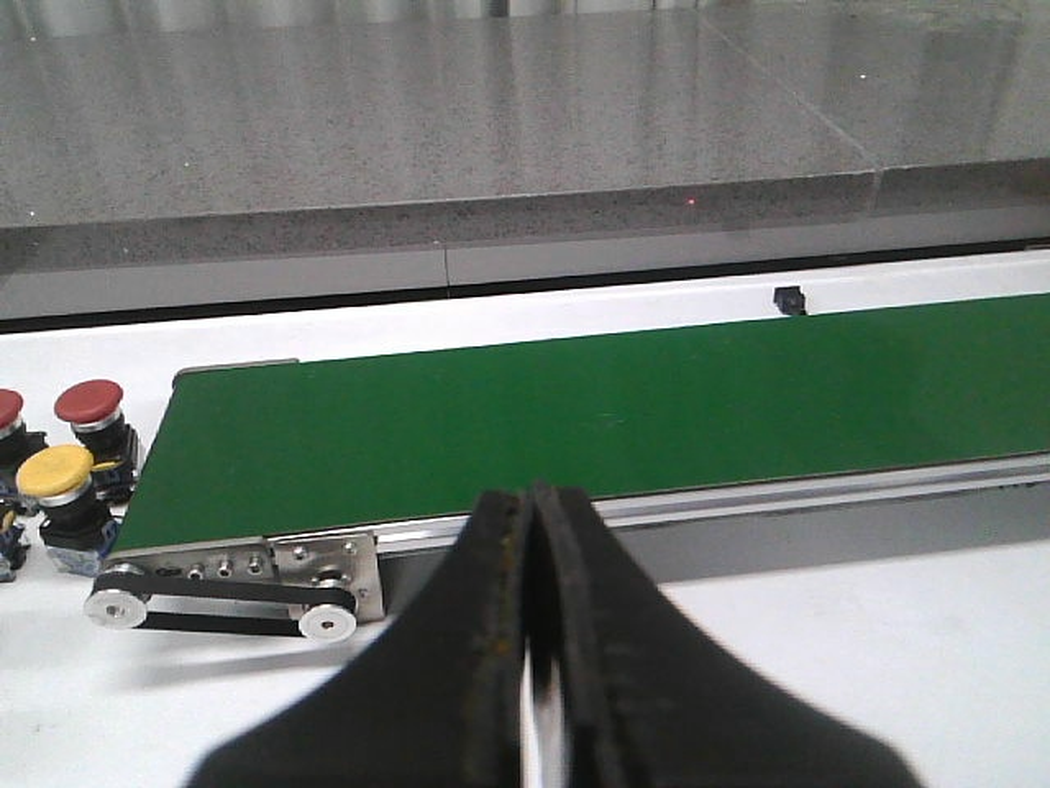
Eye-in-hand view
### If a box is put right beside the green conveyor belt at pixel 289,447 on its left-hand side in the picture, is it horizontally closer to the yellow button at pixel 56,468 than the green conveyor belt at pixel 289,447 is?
Yes.

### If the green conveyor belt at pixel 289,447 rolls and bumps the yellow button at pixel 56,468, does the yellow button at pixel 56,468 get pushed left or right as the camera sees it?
Left.

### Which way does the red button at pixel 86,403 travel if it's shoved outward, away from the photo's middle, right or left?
Left.

